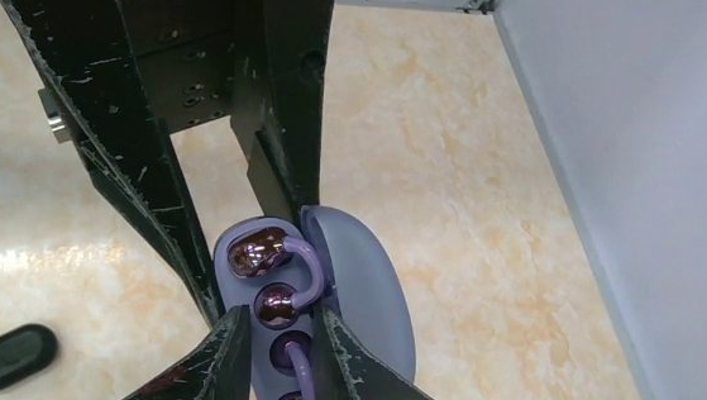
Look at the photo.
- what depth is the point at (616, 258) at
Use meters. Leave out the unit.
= 0.656
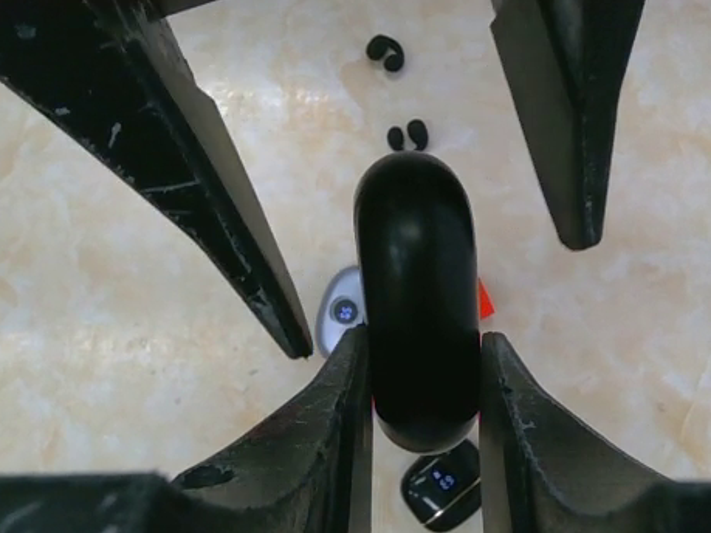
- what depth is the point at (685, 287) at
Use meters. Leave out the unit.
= 0.430
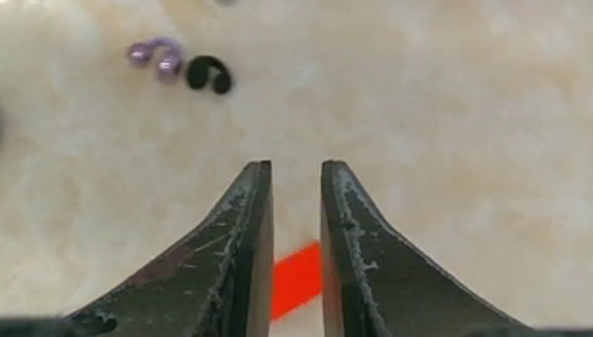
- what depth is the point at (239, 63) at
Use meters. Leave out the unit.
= 0.432
